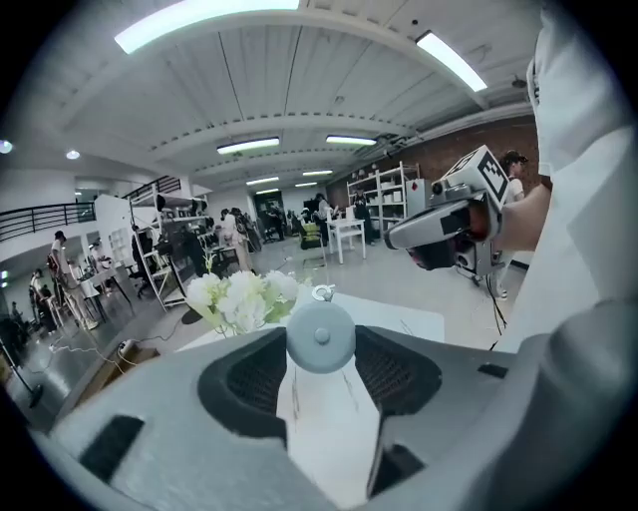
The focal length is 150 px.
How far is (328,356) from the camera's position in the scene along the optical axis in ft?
0.277

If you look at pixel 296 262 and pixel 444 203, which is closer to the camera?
pixel 444 203

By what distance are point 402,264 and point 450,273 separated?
832 millimetres

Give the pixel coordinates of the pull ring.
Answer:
(322, 293)

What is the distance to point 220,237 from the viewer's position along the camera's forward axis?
3503 mm

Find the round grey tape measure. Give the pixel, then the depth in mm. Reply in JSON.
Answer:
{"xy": [320, 335], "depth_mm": 89}

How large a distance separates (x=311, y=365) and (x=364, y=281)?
7.447 ft

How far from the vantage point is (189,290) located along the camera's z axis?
17.8cm

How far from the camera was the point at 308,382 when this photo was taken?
0.288m

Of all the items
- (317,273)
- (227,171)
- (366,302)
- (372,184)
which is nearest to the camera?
(366,302)

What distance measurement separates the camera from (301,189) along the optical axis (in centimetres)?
513.4

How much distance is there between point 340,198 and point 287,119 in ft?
11.463

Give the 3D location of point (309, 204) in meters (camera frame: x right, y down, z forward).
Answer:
(-0.294, -1.688, 4.937)

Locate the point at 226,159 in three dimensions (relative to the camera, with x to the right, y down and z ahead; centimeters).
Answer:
(-246.9, -256.5, 330.5)

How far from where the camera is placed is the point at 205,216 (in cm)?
319.7

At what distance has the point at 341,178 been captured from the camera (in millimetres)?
5258

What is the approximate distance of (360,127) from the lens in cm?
254.0

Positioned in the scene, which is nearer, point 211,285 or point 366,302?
point 211,285

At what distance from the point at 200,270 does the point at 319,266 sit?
87.49 inches
